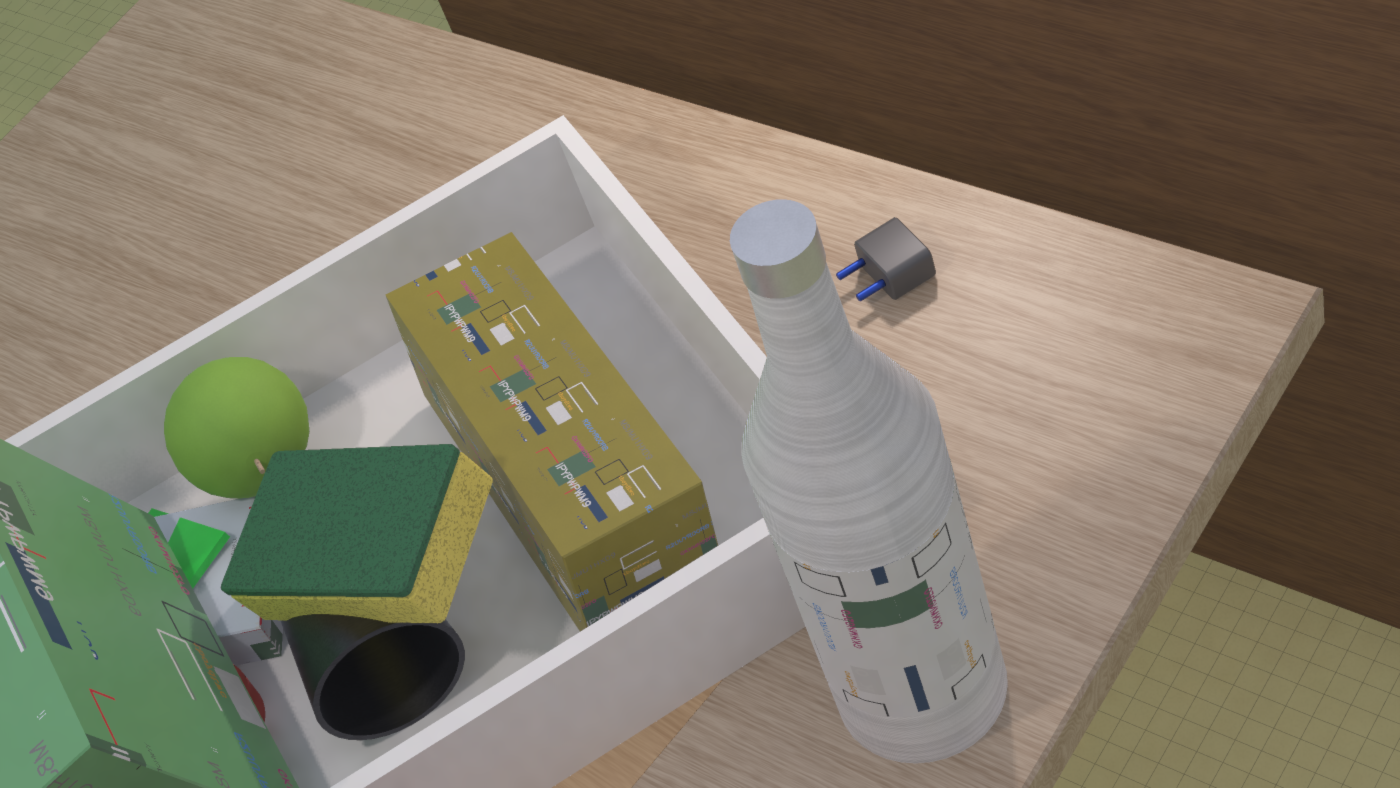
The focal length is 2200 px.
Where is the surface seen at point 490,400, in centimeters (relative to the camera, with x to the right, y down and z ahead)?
(-9.8, 0.3, 102.3)

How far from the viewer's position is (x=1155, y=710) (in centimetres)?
161.1

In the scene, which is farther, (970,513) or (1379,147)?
(1379,147)

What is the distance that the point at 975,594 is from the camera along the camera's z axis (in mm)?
890

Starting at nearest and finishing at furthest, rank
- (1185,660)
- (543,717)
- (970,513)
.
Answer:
(543,717) < (970,513) < (1185,660)

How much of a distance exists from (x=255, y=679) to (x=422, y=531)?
0.168 m

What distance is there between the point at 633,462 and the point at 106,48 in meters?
0.605

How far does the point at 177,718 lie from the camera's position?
0.923m

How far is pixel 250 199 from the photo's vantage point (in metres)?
1.282

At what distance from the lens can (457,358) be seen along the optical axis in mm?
1045

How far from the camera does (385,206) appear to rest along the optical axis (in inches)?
49.21

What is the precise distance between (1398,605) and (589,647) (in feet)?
2.782

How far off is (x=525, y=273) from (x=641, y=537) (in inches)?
6.73

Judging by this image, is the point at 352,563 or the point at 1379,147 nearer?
the point at 352,563

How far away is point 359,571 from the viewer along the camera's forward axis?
952 millimetres

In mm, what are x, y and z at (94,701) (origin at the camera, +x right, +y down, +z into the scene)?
(-240, 122, 870)

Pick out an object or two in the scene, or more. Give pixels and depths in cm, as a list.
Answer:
- box (552, 429): 100.5 cm
- plug (891, 260): 110.2 cm

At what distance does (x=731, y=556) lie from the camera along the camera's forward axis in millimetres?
945
